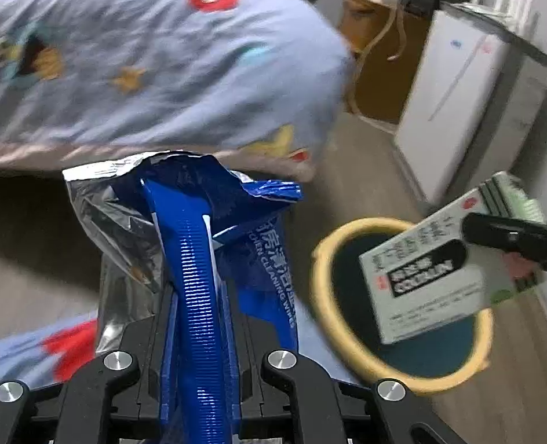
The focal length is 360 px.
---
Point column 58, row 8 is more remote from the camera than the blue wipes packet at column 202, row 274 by 29.7 centimeters.
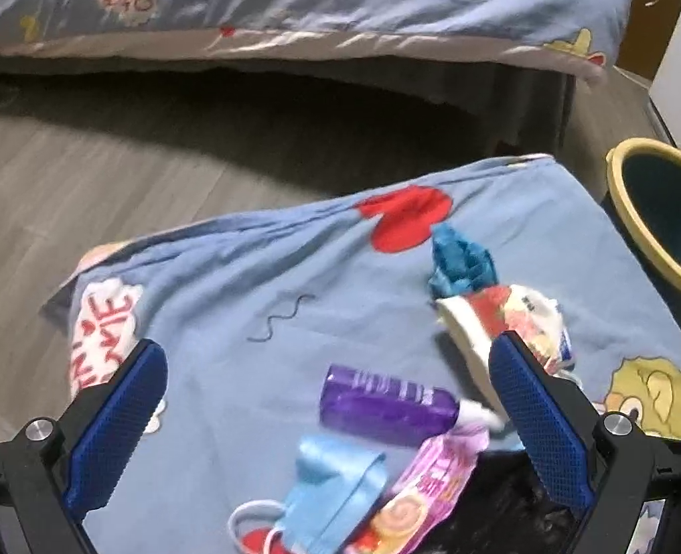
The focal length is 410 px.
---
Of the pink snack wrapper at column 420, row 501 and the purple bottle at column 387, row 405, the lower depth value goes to the pink snack wrapper.
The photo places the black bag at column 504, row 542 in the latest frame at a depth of 17.5 centimeters.
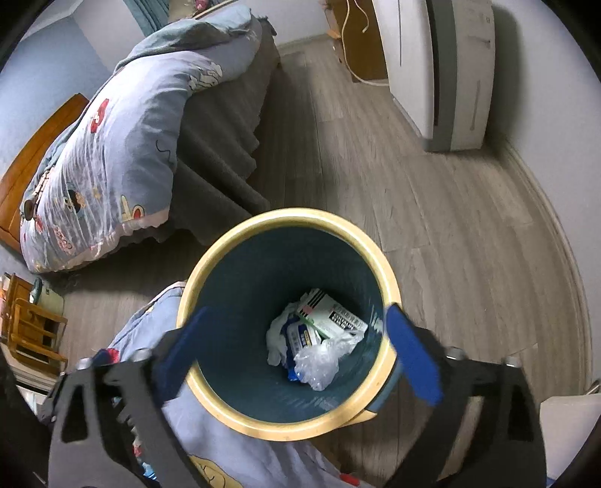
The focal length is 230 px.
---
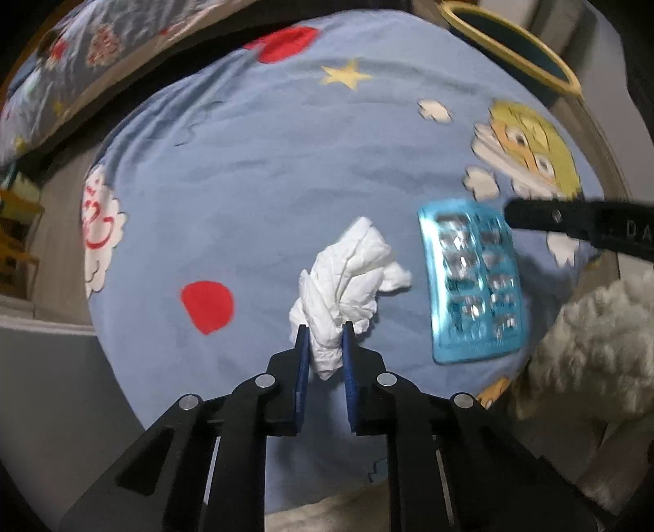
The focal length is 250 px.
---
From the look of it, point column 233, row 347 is 13.7 centimeters from the camera.
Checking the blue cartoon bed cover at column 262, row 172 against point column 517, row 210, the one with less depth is point column 517, row 210.
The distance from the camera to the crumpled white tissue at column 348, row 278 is 12.9 centimeters.
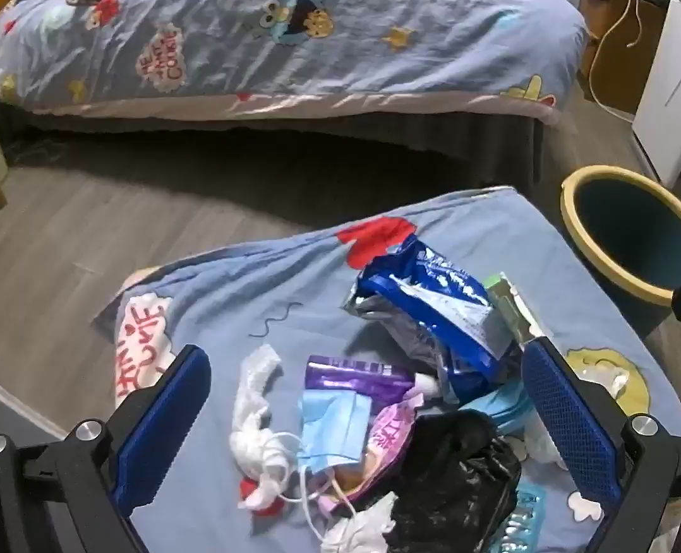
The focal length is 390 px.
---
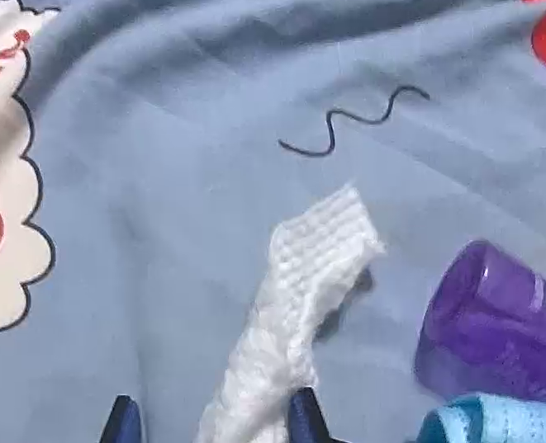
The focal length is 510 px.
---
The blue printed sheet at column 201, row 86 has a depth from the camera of 16.2 centimeters.
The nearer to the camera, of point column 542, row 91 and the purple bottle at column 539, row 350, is the purple bottle at column 539, row 350.
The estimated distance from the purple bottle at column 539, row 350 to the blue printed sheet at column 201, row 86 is 12.9 centimeters.
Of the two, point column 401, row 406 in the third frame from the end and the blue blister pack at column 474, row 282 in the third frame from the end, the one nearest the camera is point column 401, row 406 in the third frame from the end.
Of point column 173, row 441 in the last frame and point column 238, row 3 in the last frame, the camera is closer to point column 173, row 441 in the last frame.
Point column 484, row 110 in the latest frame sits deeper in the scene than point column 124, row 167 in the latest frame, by 2.9 centimeters.
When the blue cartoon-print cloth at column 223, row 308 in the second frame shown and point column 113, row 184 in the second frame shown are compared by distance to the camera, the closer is the blue cartoon-print cloth at column 223, row 308 in the second frame shown.
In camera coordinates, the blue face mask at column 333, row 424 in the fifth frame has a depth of 26.5 centimeters.
